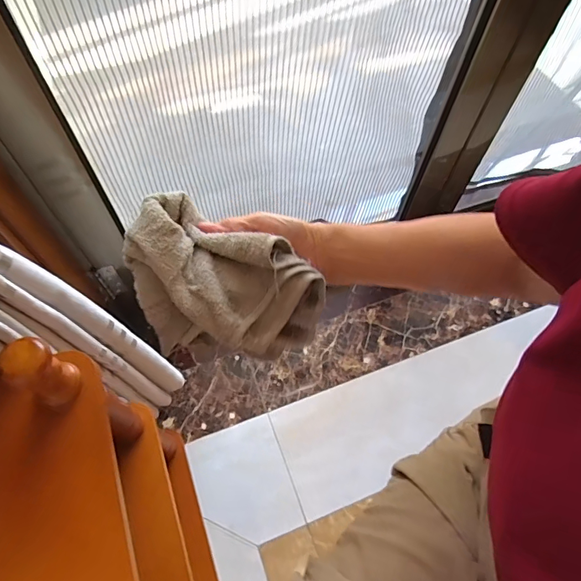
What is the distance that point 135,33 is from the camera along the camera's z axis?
1.462 metres

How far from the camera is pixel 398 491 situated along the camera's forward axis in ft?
1.436

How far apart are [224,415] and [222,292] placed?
24.01 inches

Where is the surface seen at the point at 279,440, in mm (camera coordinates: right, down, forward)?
(-22, 307, 875)

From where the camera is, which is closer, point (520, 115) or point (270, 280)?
point (270, 280)

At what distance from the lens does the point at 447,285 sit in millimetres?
427

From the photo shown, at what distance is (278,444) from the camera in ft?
2.861

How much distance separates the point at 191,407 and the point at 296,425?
0.758 feet

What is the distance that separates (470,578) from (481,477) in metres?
0.088

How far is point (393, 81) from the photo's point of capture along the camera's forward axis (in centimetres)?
149.6

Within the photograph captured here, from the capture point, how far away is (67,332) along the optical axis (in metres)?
0.479

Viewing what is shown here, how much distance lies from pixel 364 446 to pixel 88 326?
59.3 centimetres

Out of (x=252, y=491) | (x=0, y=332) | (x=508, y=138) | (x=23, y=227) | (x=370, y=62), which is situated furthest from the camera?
(x=370, y=62)

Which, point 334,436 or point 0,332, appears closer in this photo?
point 0,332

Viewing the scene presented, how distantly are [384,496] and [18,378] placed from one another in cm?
36.4

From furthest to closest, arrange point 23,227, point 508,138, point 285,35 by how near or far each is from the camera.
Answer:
point 285,35 > point 508,138 > point 23,227

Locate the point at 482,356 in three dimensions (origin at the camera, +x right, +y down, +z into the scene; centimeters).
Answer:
(43.7, 15.1, 97.4)

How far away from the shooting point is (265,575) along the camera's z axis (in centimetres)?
78.0

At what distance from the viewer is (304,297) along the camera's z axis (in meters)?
0.401

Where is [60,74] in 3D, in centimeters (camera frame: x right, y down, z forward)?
(-70.9, -66.5, 131.9)

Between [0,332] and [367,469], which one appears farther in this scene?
[367,469]

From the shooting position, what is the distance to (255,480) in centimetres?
83.7

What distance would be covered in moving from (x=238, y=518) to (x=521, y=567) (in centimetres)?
64.2
